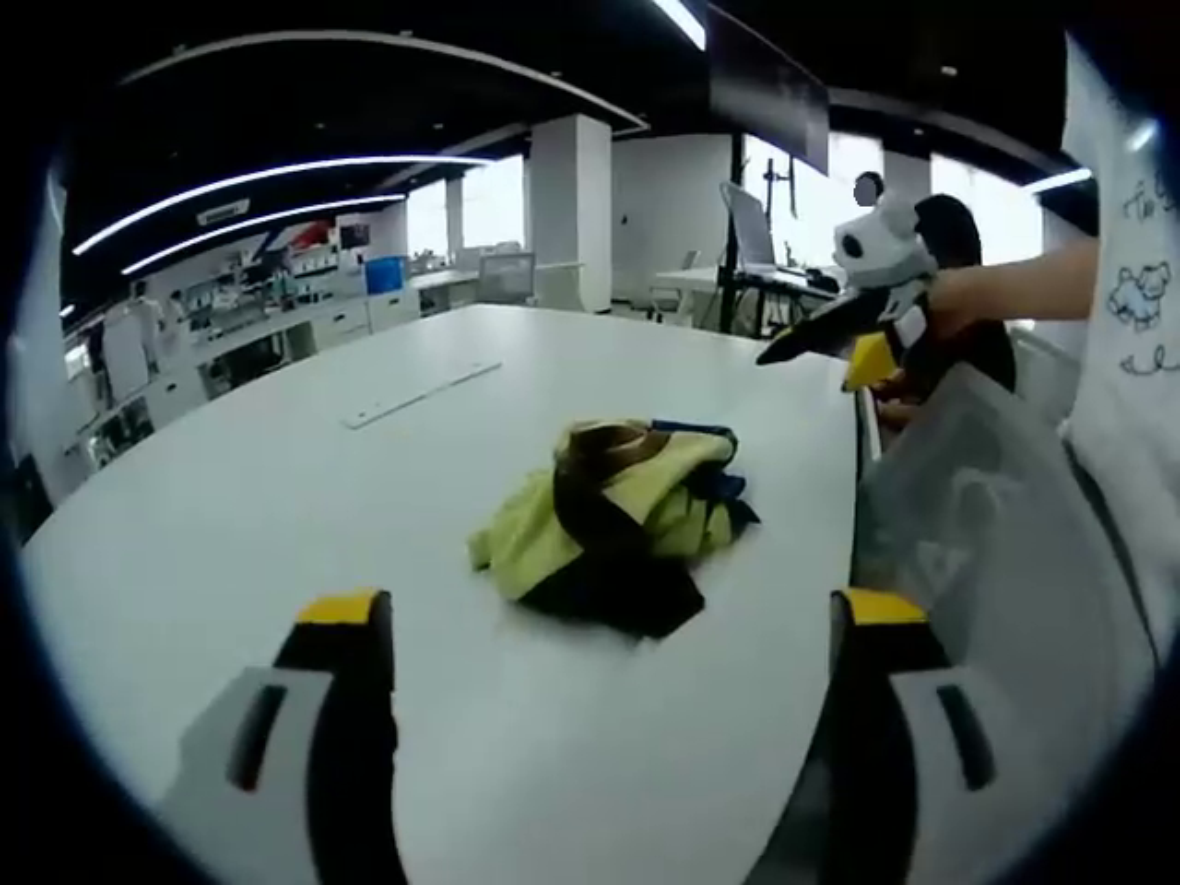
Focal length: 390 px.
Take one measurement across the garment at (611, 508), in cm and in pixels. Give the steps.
Real size: about 12.1 cm
Edge pixels: (555, 459), (691, 579)
Apparent size = sqrt((691 - 555)^2 + (579 - 459)^2) = 181 px
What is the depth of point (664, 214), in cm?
442.8
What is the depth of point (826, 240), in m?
3.377
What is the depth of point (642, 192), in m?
4.423
